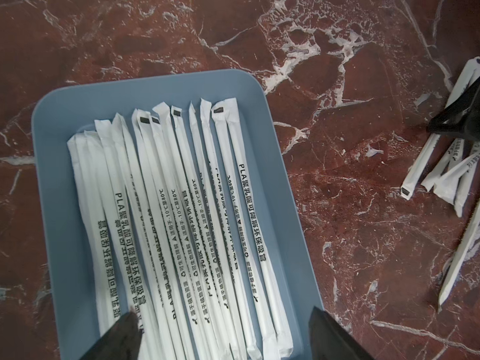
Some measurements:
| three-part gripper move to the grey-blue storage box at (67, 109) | 5.0 in left, then 2.5 in up, then 5.0 in forward |
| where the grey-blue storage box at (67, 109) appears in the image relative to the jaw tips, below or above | above |
